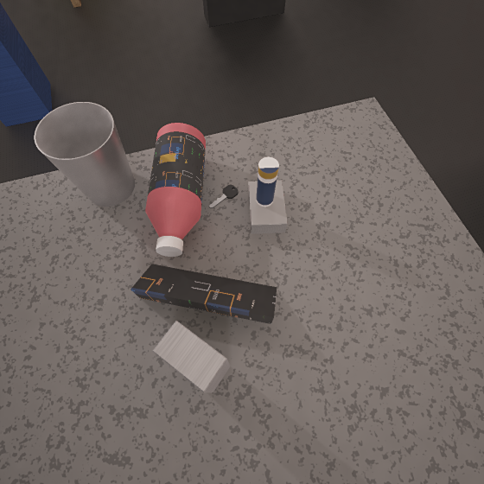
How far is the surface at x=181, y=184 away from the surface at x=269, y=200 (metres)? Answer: 0.11
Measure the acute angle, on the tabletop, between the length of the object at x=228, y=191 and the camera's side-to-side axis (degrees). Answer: 42
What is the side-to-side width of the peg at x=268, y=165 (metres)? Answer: 0.02
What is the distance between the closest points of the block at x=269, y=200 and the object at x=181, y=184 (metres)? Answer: 0.06
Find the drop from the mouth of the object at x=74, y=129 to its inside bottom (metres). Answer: 0.10
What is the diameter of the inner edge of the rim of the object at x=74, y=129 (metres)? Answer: 0.08
